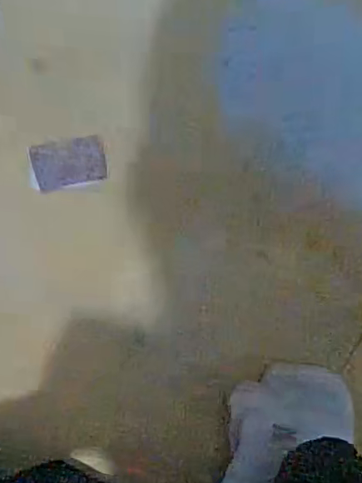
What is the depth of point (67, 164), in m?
0.510
